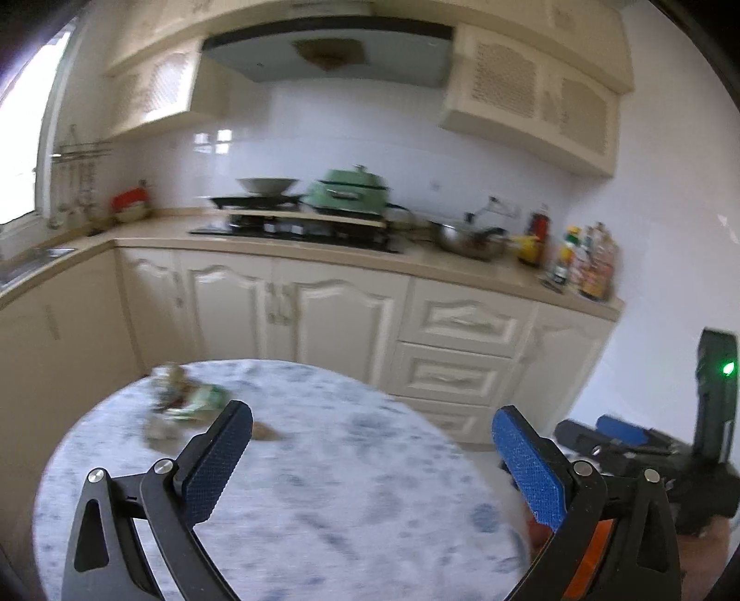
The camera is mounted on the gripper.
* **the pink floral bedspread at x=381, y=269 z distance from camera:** Not in frame.
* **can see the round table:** Yes.
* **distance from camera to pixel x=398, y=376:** 98.9cm.
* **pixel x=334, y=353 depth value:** 96.8cm.
